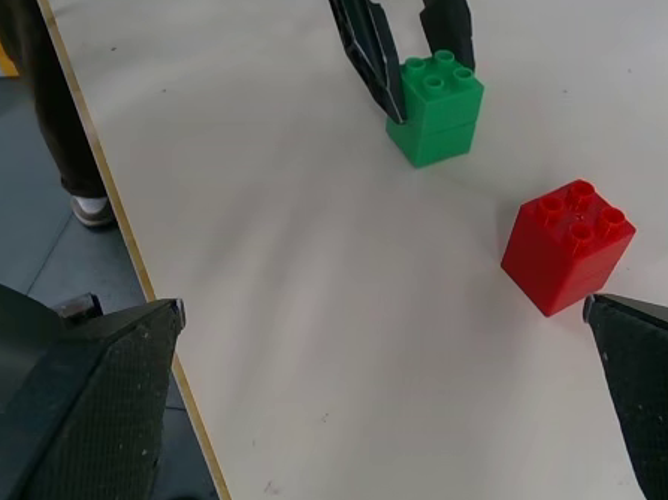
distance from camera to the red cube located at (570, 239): 20.5 centimeters
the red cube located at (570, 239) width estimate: 4.6 centimeters
